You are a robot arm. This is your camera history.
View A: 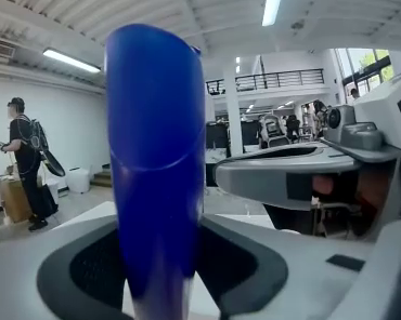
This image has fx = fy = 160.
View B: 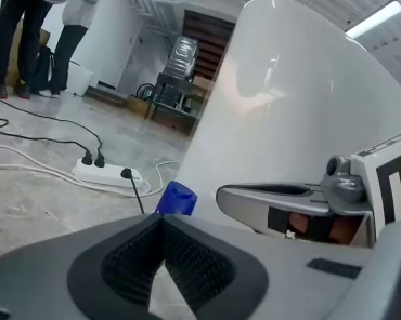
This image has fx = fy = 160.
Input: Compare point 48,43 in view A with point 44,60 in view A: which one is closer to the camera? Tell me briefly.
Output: It looks like point 48,43 in view A is nearer.
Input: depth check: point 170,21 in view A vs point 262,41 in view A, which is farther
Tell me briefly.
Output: Probably point 262,41 in view A.
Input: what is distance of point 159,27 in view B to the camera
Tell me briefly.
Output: 3.83 meters from the camera.
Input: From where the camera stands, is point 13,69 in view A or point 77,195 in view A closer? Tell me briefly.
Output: point 13,69 in view A
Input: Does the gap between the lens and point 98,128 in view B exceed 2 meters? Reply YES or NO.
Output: NO
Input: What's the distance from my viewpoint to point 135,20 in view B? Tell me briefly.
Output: The camera is 3.13 meters from point 135,20 in view B.
